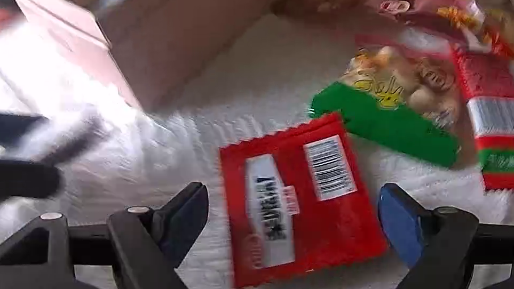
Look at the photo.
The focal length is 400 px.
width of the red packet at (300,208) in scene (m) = 0.06
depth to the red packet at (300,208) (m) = 0.16
